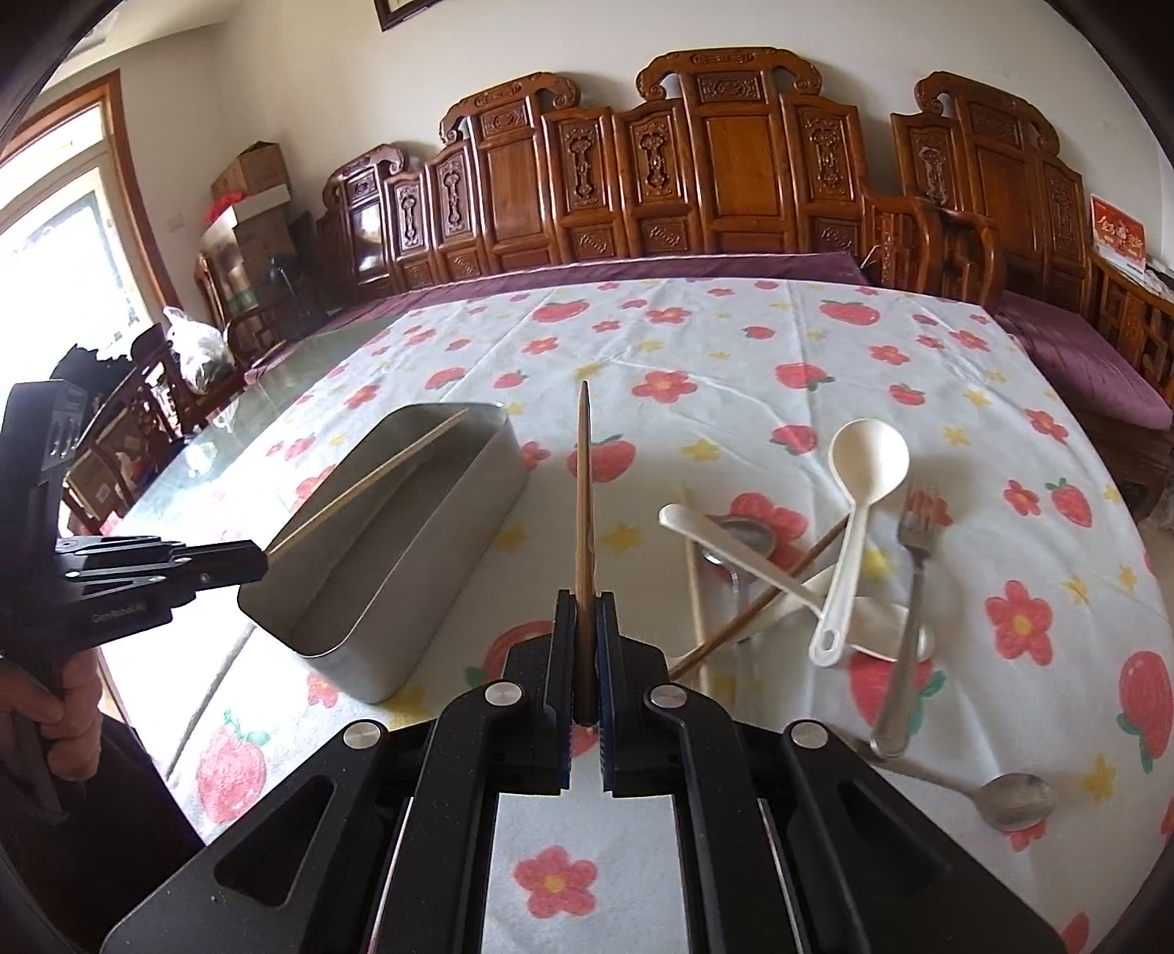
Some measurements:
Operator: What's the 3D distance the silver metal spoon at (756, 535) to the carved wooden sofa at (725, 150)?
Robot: 120.6 cm
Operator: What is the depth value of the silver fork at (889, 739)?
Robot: 14.2 cm
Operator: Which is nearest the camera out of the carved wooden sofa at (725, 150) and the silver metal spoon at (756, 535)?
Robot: The silver metal spoon
